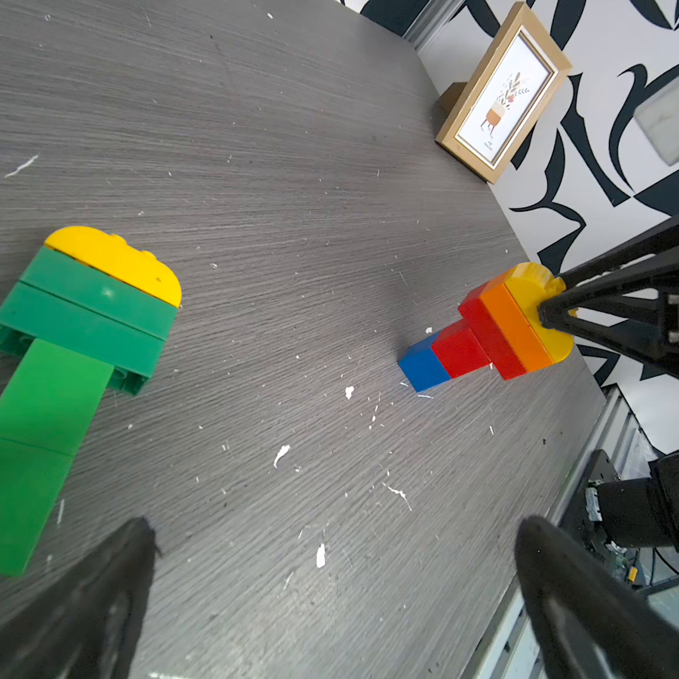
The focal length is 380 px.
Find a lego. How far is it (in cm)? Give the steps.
Location: (456, 347)
Edge pixels: (440, 362), (477, 340)
Size in pixels = √((477 - 440)² + (362 - 340)²) = 43 px
Actual size ≈ 3.4 cm
Distance = focal length · actual size / size in pixels = 380 · 3.4 / 43 = 30.0 cm
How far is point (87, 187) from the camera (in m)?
0.229
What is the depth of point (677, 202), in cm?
57.6
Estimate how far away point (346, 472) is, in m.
0.261
